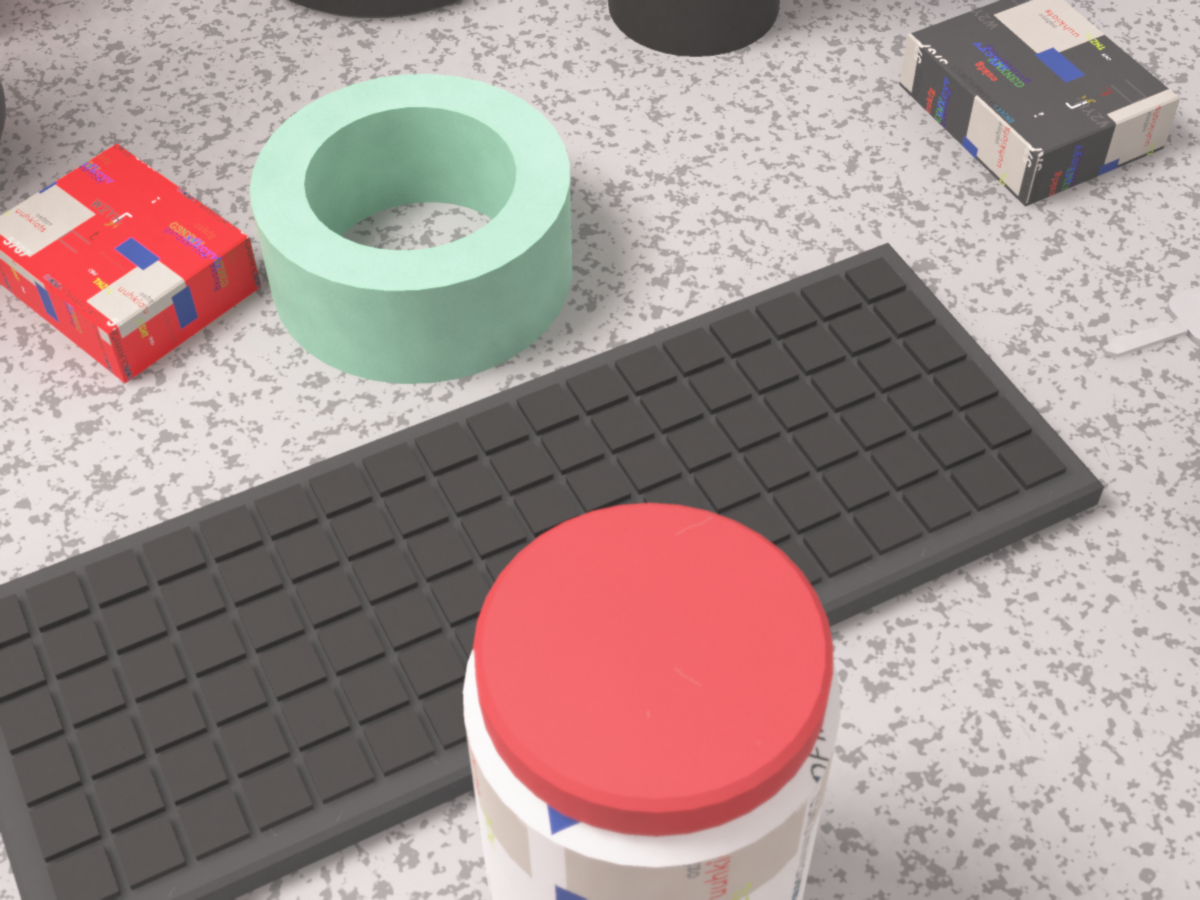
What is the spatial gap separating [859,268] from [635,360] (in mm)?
94

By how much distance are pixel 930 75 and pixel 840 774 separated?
12.26 inches

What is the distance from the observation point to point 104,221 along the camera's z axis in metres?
0.611

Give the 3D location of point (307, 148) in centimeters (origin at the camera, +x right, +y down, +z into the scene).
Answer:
(-10.7, -11.0, 60.5)

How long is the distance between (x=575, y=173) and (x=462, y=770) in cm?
27.5

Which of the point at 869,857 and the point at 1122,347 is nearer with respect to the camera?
the point at 869,857

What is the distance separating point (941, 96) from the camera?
0.673 m

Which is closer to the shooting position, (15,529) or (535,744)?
(535,744)

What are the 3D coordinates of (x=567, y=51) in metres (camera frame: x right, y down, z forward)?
(-0.014, -0.172, 0.715)

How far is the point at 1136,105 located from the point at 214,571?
0.393m

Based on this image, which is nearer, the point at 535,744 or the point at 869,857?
the point at 535,744

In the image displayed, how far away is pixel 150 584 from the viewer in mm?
527

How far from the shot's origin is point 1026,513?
542mm

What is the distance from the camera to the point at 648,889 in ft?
1.150

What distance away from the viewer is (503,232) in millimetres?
577

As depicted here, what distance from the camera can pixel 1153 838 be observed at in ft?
1.592

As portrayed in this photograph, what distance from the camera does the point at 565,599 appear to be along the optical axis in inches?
14.14
